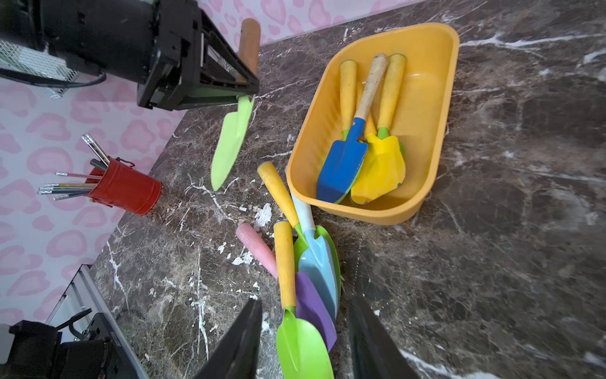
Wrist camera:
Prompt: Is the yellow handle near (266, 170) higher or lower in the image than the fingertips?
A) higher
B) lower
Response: A

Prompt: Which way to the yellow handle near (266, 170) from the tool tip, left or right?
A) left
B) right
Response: A

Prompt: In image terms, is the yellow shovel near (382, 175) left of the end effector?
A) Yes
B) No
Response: B

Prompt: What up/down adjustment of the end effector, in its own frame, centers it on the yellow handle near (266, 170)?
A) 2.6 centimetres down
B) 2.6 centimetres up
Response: A

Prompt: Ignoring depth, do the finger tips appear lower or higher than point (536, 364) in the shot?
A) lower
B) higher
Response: B

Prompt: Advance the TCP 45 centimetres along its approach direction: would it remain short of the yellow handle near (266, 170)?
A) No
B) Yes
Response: A

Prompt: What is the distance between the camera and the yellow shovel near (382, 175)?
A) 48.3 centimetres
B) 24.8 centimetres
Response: B

